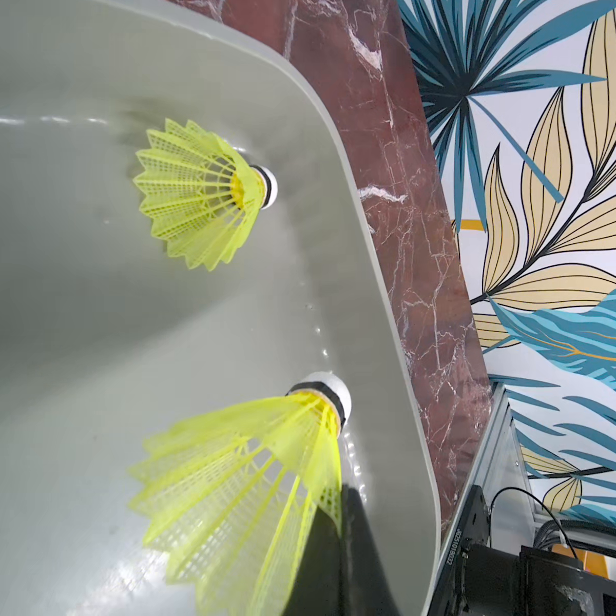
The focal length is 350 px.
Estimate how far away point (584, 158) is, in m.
0.456
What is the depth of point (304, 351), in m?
0.257
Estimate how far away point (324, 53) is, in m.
0.324
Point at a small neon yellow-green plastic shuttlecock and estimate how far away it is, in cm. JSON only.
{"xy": [207, 193], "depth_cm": 19.0}
